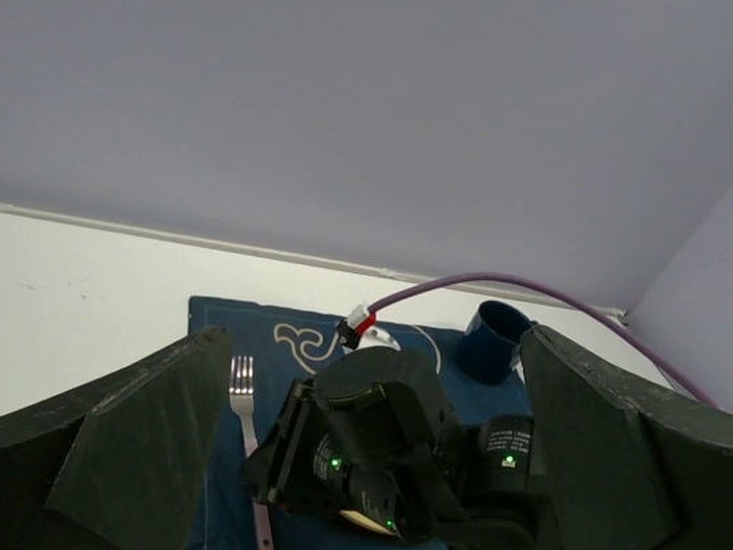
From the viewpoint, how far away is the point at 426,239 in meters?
0.865

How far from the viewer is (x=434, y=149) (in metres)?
0.770

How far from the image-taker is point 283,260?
2.629 feet

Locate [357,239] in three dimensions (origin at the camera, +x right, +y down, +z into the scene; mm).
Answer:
(-14, -56, 840)

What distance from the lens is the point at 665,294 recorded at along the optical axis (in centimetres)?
99.9

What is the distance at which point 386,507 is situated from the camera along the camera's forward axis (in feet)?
1.062

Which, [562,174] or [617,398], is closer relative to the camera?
[617,398]

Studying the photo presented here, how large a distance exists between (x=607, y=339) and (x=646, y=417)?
955 millimetres

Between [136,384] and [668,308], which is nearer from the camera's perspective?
[136,384]

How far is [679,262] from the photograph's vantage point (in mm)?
981

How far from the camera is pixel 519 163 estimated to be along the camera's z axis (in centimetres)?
80.9

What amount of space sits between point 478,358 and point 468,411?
7.6 cm

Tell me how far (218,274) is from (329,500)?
394 millimetres

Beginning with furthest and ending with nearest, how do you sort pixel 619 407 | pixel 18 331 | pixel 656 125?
1. pixel 656 125
2. pixel 18 331
3. pixel 619 407

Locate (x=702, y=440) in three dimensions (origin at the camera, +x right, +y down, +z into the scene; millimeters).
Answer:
(43, 21, 65)

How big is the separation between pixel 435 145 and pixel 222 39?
1.029 feet

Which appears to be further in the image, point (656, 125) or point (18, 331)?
point (656, 125)

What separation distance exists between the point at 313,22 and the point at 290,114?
4.64 inches

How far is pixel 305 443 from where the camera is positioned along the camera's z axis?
0.397 meters

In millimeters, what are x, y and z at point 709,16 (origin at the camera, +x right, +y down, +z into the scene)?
(484, -365, 715)

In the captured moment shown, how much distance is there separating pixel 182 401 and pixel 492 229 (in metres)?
0.806

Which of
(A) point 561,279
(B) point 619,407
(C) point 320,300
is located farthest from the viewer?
(A) point 561,279

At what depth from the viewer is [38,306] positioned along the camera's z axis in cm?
57.6
